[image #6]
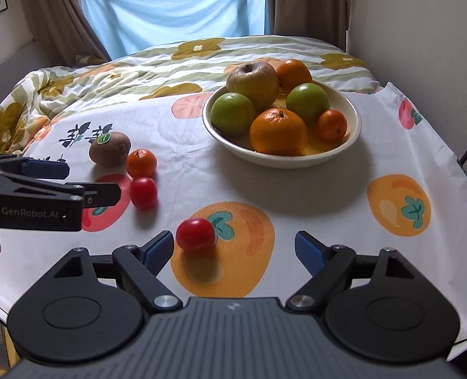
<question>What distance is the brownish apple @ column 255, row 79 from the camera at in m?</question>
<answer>0.265 m</answer>
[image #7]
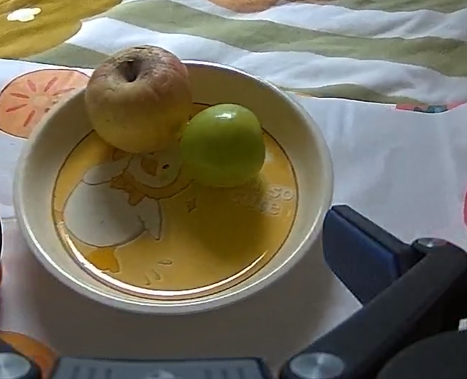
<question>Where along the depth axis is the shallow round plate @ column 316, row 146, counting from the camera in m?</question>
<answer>0.343 m</answer>
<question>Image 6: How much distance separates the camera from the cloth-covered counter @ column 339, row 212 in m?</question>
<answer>0.208 m</answer>
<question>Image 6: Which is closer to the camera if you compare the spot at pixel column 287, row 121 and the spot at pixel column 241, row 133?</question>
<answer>the spot at pixel column 287, row 121</answer>
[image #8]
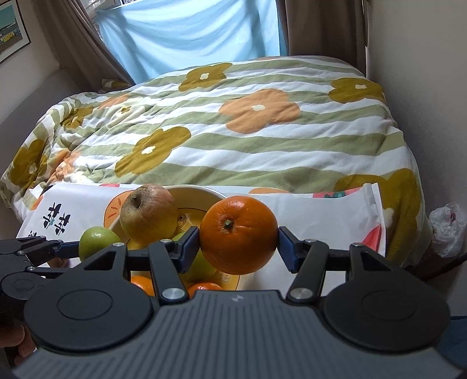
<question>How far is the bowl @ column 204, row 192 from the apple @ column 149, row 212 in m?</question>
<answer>0.073 m</answer>
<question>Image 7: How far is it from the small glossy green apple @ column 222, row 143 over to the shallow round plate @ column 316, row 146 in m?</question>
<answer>0.064 m</answer>
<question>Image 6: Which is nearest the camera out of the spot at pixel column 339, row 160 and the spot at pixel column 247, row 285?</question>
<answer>the spot at pixel column 247, row 285</answer>
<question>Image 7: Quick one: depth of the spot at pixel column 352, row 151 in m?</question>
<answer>0.386 m</answer>
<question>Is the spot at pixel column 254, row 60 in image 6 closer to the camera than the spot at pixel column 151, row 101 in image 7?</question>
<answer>no</answer>
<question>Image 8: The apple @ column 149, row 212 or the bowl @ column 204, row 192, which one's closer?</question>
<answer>the apple</answer>
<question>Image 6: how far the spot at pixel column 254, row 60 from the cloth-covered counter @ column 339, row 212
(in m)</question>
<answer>0.884 m</answer>
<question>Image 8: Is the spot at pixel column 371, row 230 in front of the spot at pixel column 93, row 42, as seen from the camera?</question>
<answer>yes</answer>
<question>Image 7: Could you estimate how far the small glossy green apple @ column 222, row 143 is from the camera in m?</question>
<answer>0.321 m</answer>
